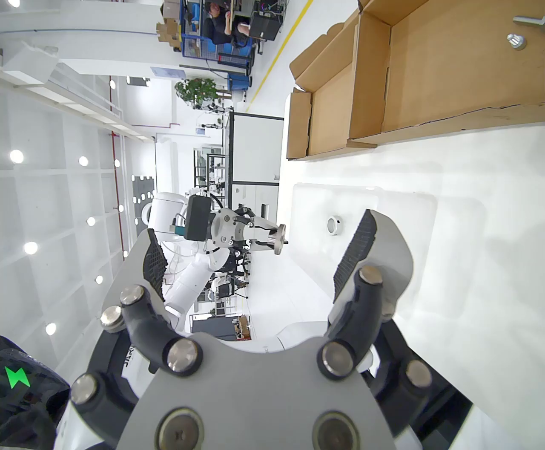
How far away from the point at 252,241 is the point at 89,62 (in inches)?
203.84

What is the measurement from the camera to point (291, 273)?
265.8 cm

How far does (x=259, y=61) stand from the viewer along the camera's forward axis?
12.725ft

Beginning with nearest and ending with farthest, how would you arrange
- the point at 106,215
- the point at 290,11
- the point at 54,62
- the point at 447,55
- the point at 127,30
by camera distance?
the point at 447,55 < the point at 290,11 < the point at 54,62 < the point at 127,30 < the point at 106,215

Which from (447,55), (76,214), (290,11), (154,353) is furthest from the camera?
(76,214)

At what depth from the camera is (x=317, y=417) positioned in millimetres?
45

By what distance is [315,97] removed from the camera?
611 mm

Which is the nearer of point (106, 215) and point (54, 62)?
point (54, 62)

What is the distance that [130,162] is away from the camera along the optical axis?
5773mm

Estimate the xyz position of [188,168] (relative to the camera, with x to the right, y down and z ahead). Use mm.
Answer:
(-2134, -1454, 5961)

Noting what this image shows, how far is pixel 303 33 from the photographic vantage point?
2231 millimetres

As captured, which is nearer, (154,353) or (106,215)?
(154,353)

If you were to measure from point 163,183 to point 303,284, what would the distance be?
523.5cm

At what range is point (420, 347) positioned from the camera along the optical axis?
11.38 inches

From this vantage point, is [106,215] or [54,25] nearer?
[54,25]

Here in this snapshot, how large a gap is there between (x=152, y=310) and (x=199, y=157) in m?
6.279

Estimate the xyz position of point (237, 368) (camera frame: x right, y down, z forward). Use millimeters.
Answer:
(-7, 42, 56)

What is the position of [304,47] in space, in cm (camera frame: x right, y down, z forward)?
(50.0, -196.9, 223.5)

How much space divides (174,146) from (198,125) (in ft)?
2.971

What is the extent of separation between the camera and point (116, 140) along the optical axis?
5627 millimetres

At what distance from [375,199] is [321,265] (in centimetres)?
27.1

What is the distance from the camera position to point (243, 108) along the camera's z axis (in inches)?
190.39

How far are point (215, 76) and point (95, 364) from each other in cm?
532.0
